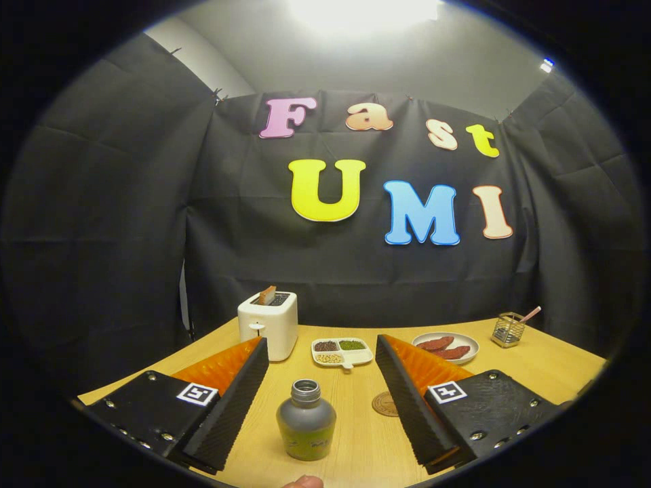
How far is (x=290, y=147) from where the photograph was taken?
919mm

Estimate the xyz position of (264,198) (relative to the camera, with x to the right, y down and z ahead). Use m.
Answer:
(-0.252, -0.219, 0.878)

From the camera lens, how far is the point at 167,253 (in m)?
0.77

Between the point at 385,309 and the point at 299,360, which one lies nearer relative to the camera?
the point at 299,360

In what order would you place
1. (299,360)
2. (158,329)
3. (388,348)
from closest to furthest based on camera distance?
(388,348) → (299,360) → (158,329)

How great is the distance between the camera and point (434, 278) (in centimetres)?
80.5

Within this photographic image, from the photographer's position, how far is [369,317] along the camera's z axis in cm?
79.2

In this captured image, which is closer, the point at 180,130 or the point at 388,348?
the point at 388,348

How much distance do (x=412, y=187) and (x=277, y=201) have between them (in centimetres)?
57.0

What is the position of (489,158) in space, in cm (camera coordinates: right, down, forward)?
(88.9, -54.2, 87.1)

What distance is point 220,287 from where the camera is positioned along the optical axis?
33.19 inches

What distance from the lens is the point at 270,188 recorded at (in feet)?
2.91

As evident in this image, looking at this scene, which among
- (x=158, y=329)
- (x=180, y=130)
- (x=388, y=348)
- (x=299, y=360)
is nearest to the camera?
(x=388, y=348)

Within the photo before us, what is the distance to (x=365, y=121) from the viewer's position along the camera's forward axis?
0.93 meters

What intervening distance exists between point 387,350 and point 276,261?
0.76 m

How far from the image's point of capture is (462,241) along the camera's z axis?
0.82 meters

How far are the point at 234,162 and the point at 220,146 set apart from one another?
0.16 meters

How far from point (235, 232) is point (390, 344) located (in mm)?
859

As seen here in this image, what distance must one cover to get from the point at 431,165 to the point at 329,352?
0.96 meters

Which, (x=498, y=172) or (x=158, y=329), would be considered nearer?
(x=158, y=329)

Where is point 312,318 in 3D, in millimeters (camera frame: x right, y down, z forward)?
(-48, 324, 804)

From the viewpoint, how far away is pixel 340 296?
2.656ft

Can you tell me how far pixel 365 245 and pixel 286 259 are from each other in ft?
1.02
